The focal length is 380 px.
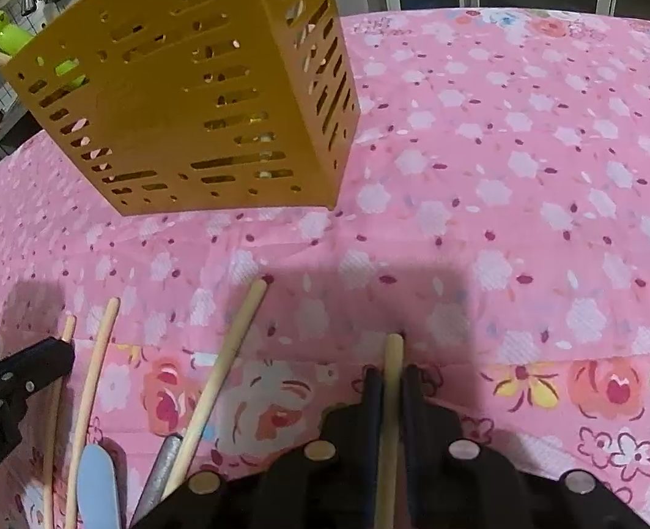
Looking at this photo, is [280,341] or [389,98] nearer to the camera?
[280,341]

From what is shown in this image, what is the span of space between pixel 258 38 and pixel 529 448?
0.159 m

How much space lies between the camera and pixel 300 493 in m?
0.063

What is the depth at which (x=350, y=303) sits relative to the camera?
0.469 feet

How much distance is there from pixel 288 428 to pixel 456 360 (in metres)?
0.064

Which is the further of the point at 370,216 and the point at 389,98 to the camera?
the point at 389,98

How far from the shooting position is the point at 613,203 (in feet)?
0.428

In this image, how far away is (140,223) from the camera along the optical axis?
208 millimetres

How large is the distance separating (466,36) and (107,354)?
11.98 inches

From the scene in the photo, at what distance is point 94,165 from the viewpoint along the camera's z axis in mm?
179

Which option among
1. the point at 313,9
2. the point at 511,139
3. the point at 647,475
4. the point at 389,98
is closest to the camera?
the point at 647,475

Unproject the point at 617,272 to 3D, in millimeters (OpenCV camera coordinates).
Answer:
(114, 2, 116)

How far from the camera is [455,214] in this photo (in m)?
0.149

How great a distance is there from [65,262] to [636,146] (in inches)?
14.07

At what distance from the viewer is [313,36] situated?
131 mm

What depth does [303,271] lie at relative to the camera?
156mm

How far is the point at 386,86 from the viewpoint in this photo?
0.685 feet

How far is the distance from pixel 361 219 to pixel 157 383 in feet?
0.380

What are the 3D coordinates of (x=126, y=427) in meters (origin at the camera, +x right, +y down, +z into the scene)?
(-0.094, 0.071, 0.143)

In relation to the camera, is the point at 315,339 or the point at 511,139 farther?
the point at 511,139

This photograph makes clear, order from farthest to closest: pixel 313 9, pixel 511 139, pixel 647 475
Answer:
1. pixel 511 139
2. pixel 313 9
3. pixel 647 475

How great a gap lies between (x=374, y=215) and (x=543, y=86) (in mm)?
139

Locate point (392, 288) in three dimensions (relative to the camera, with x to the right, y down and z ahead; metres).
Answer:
(0.026, 0.009, 0.141)
